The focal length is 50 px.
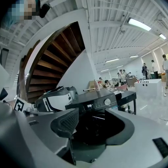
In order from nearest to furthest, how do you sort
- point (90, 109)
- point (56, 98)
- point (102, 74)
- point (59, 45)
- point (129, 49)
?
point (90, 109) < point (56, 98) < point (59, 45) < point (129, 49) < point (102, 74)

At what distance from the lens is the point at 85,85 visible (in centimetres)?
201.5

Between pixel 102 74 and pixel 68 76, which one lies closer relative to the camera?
pixel 68 76

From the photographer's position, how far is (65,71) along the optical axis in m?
2.04

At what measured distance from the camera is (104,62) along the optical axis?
13.648ft

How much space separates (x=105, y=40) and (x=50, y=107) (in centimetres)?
294.4

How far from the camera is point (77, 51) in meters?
1.85

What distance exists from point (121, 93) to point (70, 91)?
1419mm

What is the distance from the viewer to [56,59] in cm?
130.2

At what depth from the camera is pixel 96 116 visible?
44.3cm

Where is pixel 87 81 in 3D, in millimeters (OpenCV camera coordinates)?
(125, -100, 2007)

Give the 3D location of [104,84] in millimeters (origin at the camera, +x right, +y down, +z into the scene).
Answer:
(741, 5, 1733)

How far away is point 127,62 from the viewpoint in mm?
3969

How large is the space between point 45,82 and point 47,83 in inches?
4.05

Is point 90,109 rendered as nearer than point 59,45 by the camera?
Yes

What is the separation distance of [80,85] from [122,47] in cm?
350.6

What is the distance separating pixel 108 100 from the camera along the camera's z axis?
43.7 cm
